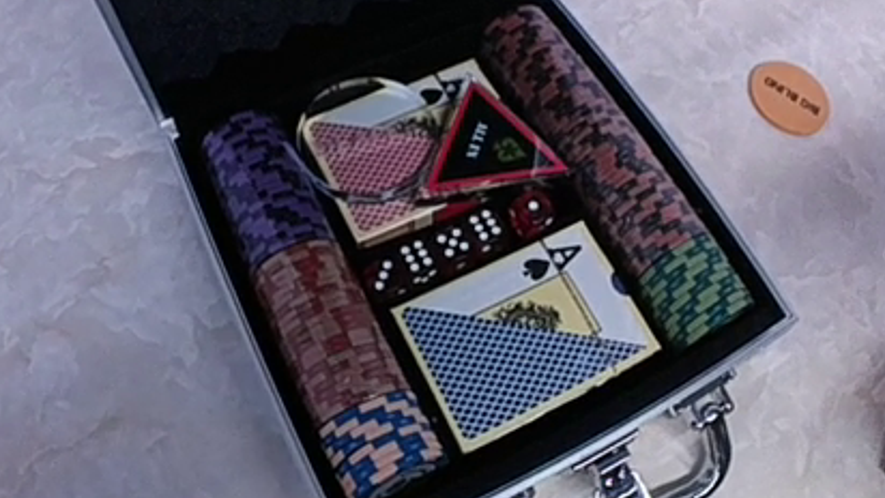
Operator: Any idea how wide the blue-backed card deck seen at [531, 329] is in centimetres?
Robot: A gripper closing on the blue-backed card deck seen at [531, 329] needs an opening of about 6.3 cm.
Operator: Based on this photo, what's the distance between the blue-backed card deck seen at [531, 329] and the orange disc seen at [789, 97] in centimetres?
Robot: The actual distance between the blue-backed card deck seen at [531, 329] and the orange disc seen at [789, 97] is close to 21.2 cm.
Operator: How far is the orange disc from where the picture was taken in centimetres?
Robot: Along the camera's viewing axis, the orange disc is 35.9 cm out.
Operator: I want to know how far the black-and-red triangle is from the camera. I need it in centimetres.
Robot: Relative to the camera, the black-and-red triangle sits at a depth of 31.8 cm.
